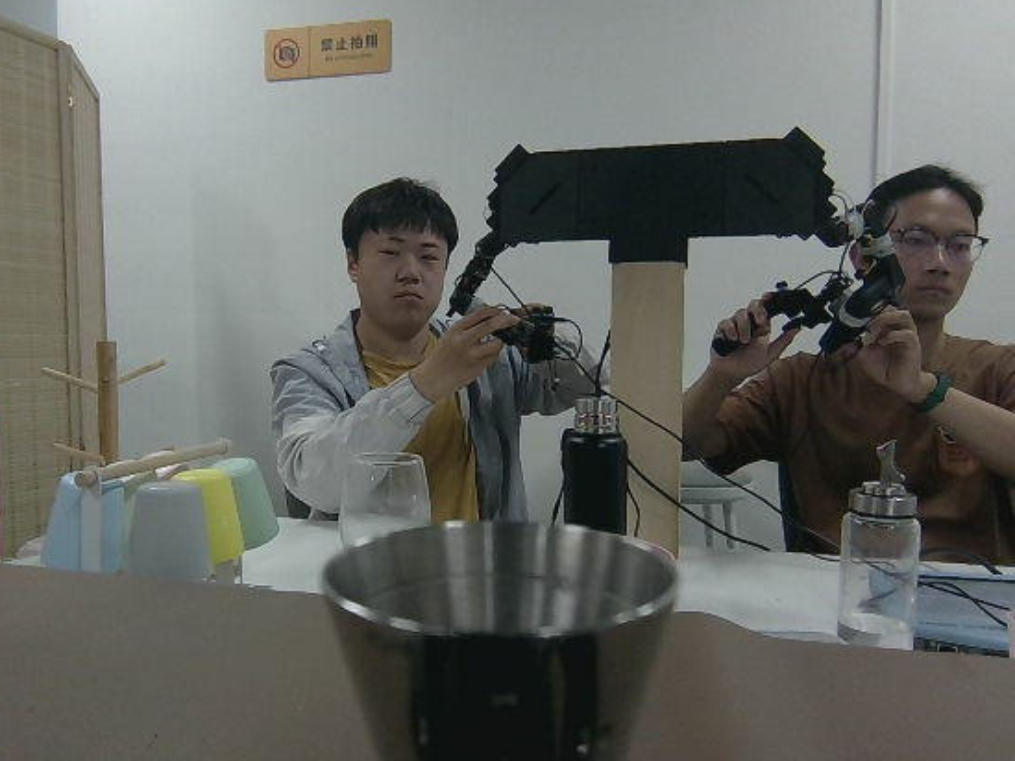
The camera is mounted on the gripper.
The true width of the small sign at x=352, y=47 is 15 cm.
The estimate for the length of the small sign at x=352, y=47 is 39 cm.
The small sign at x=352, y=47 sits 255 cm from the camera.
